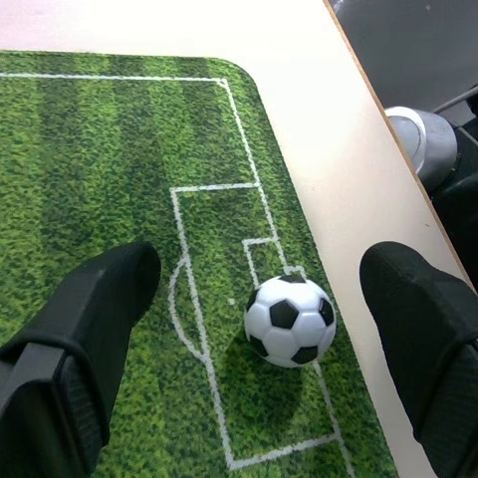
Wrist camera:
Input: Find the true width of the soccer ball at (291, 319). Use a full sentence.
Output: For the soccer ball at (291, 319), the width is 2.1 centimeters.
